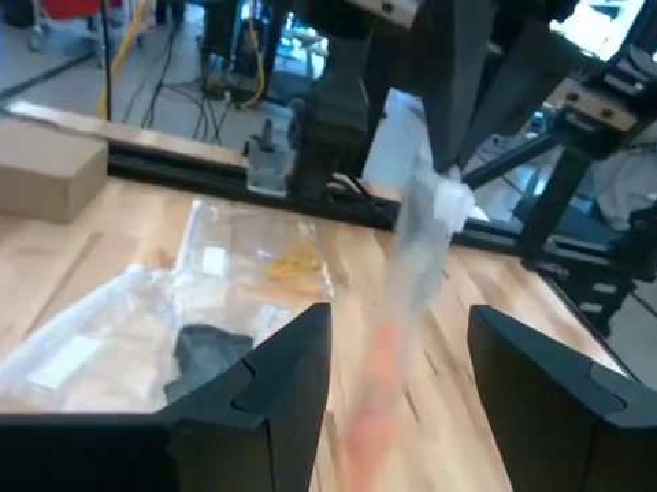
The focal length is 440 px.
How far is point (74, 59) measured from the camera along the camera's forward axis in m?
3.49

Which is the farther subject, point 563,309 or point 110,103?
point 110,103

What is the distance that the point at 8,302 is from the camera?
1.127 feet

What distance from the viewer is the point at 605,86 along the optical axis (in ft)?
0.68

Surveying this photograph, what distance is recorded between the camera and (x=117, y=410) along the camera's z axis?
290 mm

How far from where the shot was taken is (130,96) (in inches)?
109.69

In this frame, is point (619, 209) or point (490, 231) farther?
point (619, 209)

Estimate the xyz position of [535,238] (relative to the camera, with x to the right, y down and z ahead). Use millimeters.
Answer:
(327, -12, 674)

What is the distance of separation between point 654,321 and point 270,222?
2609 mm

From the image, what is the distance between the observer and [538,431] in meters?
0.07

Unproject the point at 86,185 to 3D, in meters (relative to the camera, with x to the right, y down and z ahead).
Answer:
(-0.245, -0.062, 0.470)

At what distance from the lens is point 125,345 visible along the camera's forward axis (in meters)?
0.34

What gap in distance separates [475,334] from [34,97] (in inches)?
127.66

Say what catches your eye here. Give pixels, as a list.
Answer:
- hanging bag [418,260]

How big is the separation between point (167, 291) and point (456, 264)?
38.3 cm

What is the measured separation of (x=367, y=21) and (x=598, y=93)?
0.12 metres

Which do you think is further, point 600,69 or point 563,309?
point 563,309

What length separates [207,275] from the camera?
43.6cm
